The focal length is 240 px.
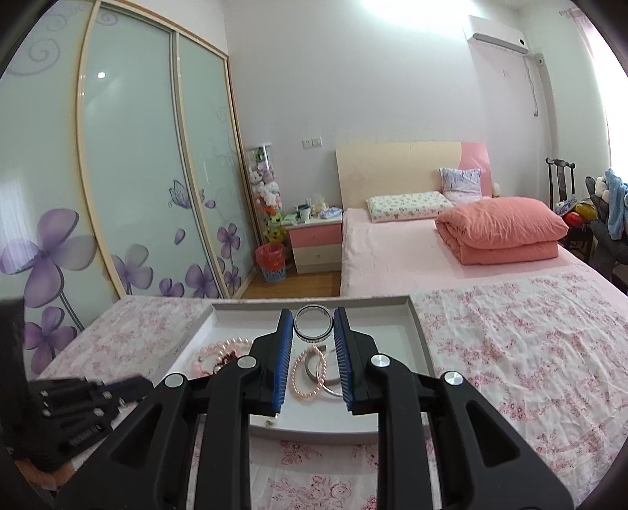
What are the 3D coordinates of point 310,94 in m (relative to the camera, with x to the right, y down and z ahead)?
(-0.026, -1.457, 1.861)

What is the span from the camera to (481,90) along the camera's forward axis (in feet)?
5.041

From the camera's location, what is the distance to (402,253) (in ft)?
4.023

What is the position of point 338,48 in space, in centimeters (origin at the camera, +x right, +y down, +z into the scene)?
(22.8, -191.3, 162.9)

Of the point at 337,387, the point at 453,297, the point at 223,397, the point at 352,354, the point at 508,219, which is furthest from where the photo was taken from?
the point at 508,219

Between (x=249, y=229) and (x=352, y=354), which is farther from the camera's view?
(x=249, y=229)

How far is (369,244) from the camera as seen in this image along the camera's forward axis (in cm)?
140.4

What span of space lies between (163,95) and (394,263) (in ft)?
5.599

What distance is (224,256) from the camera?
1.783m

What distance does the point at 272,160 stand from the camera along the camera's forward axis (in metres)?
2.120

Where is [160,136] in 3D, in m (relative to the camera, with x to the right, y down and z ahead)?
(-0.914, -0.707, 1.111)

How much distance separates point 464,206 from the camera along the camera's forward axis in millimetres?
1114

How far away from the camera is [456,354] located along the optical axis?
0.247 metres

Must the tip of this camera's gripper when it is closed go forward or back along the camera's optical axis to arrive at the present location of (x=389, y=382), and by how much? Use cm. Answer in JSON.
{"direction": "back", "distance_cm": 6.6}

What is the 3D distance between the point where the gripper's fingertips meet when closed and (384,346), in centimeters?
20.1

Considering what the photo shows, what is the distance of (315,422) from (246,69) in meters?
2.633

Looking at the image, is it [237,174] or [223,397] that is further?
[237,174]

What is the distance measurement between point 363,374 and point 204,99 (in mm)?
2108

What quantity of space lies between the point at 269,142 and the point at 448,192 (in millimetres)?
1678

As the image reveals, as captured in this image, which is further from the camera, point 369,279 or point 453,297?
point 369,279

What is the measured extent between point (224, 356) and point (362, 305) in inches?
8.35

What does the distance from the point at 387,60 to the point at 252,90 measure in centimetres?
130.9

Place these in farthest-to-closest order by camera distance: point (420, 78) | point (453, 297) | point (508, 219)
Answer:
point (420, 78)
point (508, 219)
point (453, 297)

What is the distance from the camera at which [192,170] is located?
4.574ft

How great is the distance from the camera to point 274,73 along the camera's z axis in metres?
1.801

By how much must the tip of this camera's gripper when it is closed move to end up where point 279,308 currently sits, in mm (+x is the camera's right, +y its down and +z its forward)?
(-55, 48, 243)

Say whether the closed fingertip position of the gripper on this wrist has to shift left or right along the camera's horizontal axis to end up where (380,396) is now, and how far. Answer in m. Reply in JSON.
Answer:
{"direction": "right", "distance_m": 0.019}
